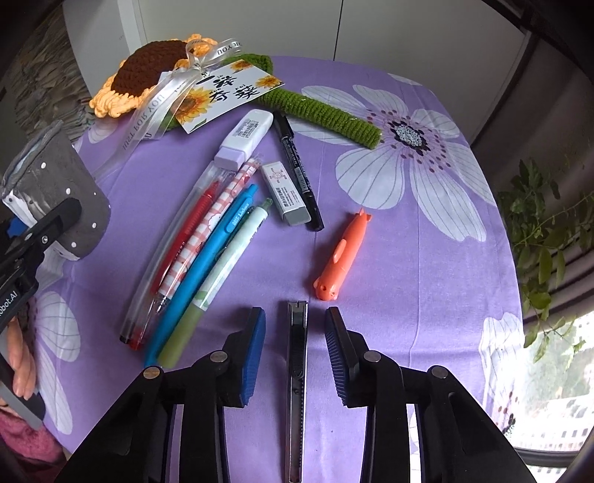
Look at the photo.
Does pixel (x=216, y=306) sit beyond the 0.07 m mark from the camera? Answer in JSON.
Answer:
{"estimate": true}
